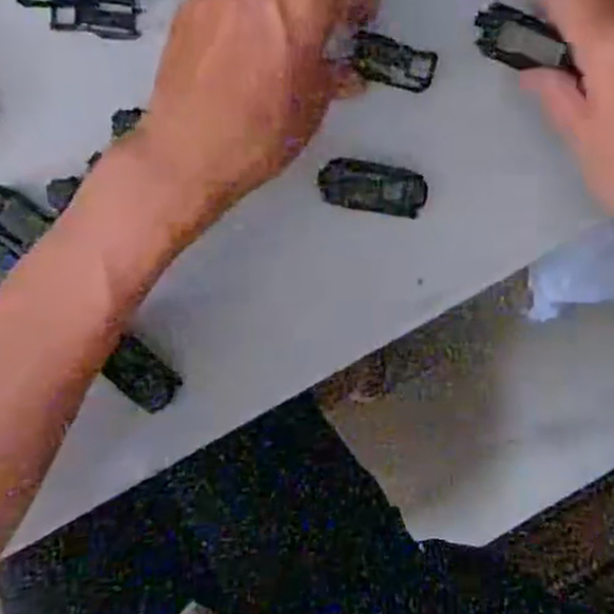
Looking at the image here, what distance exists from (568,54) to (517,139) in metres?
0.04

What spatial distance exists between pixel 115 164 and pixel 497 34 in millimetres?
187

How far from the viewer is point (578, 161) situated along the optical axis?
1.196 feet

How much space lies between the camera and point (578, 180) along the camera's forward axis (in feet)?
1.20

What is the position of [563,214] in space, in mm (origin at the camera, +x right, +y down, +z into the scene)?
(126, -45, 375)

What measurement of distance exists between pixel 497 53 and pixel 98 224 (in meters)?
0.20

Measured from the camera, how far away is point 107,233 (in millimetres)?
297

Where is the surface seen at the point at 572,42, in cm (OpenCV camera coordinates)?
(12.1, -12.0, 35.1)

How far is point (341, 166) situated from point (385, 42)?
6.0 cm

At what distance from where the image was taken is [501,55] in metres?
0.37

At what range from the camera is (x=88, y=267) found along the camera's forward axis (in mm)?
295

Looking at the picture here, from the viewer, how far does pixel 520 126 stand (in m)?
0.37

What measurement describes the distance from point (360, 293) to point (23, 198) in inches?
7.71

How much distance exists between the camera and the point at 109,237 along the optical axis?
29.6 cm

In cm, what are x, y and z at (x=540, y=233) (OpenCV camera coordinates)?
(11.6, -3.7, 38.2)

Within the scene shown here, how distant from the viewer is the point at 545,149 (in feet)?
1.21

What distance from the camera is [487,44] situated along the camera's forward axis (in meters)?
0.37
